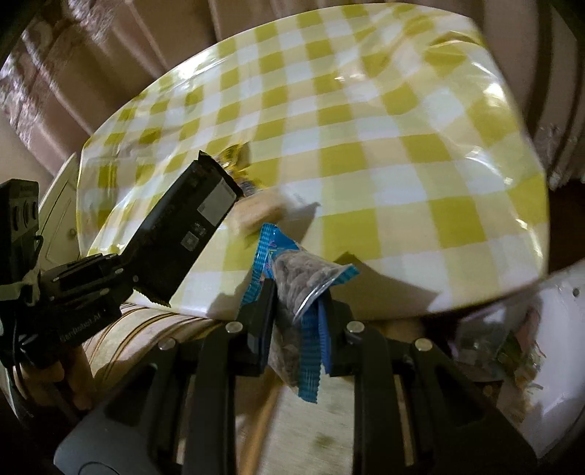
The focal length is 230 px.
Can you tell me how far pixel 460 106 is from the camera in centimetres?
19.7

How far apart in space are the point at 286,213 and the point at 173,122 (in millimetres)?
458

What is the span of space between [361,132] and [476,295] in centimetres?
24.7

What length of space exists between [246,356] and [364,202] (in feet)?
0.63

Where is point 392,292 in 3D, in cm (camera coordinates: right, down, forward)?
(8.0, 5.0, 17.0)

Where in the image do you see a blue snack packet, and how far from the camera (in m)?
(293, 278), 0.110 m

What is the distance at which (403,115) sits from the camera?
10.78 inches

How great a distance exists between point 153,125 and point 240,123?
27.1 cm

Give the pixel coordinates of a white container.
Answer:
[519, 336]

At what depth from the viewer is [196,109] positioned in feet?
1.55

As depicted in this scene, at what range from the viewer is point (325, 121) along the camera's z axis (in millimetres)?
317

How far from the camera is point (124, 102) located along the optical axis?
1.687ft

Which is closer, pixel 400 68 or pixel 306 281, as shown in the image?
pixel 306 281

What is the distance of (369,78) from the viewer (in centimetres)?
32.5

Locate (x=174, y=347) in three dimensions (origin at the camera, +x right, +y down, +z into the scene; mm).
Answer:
(-43, 41, 64)

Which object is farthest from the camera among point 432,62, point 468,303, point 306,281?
point 432,62

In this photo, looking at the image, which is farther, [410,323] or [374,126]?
[374,126]

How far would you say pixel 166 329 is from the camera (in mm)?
194

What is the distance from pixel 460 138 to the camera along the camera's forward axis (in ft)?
0.70
